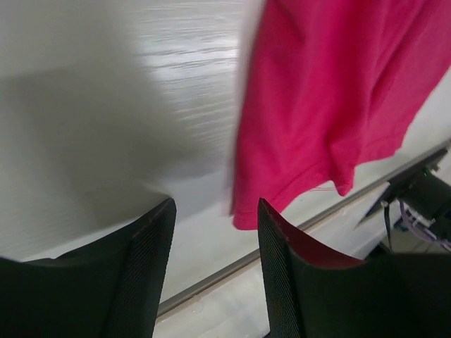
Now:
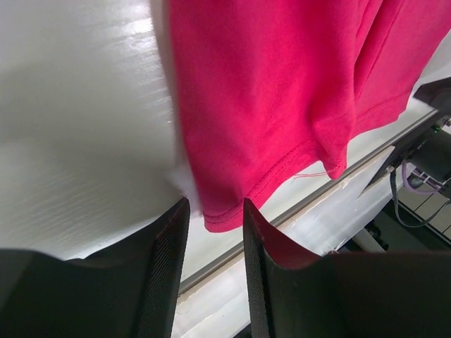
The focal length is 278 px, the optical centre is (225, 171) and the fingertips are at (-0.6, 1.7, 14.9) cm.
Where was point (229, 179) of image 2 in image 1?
[263, 180]
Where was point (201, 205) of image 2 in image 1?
[234, 202]
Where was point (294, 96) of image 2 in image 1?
[319, 121]
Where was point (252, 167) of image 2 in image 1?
[280, 175]
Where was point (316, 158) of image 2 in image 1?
[327, 177]
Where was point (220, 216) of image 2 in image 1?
[251, 213]
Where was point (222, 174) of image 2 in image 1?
[259, 175]
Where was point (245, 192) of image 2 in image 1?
[270, 197]
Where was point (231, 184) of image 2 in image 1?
[262, 186]
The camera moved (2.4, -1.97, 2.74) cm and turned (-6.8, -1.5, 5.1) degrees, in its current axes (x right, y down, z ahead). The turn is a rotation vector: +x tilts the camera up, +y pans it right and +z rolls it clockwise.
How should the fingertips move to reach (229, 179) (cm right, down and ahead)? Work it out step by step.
In image 1: (263, 180)
Lens distortion: small
Corrected for the turn = (263, 180) rotated by (6.8, 1.5, -5.1) degrees = (270, 143)
Shift in x = 270 - 229 = 41 px
Pixels from centre = 270 - 225 = 45 px
Depth = (focal length * move right - pixels from centre * move ahead) / shift = (278 * 2.4 - 45 * 2.74) / 41 = (667.2 - 123.3) / 41 = 543.9 / 41 = 13.3 cm
Right of the camera = (x - centre x) * depth / focal length = (229 - 225) * 13.3 / 278 = 0.2 cm
Down from the camera = (y - centre y) * depth / focal length = (179 - 171) * 13.3 / 278 = 0.4 cm
Offset = (right, down, depth) - fingertips = (0.2, 0.4, 13.3) - (-0.6, 1.7, 14.9) = (0.8, -1.3, -1.6) cm
Would closing now pinch that exact spot? no
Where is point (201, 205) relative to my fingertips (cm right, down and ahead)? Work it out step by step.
In image 1: (234, 202)
Lens distortion: small
Corrected for the turn = (234, 202) rotated by (6.8, 1.5, -5.1) degrees = (242, 168)
Shift in x = 242 - 201 = 41 px
Pixels from centre = 242 - 225 = 17 px
Depth = (focal length * move right - pixels from centre * move ahead) / shift = (278 * 2.4 - 17 * 2.74) / 41 = (667.2 - 46.58) / 41 = 620.62 / 41 = 15.1 cm
Right of the camera = (x - centre x) * depth / focal length = (201 - 225) * 15.1 / 278 = -1.3 cm
Down from the camera = (y - centre y) * depth / focal length = (205 - 171) * 15.1 / 278 = 1.8 cm
Offset = (right, down, depth) - fingertips = (-1.3, 1.8, 15.1) - (-0.6, 1.7, 14.9) = (-0.7, 0.1, 0.2) cm
Would closing now pinch that exact spot? yes
